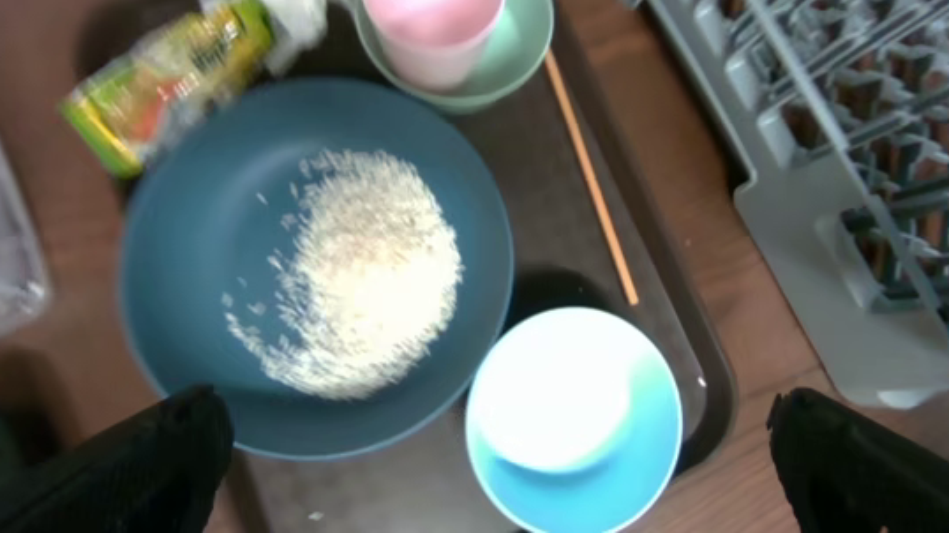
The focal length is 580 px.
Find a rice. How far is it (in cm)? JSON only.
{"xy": [367, 279], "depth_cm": 34.7}
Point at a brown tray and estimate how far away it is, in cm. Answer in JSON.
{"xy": [403, 487], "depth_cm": 33.1}
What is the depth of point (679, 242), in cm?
38.8
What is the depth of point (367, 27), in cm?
33.4
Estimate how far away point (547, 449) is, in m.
0.340
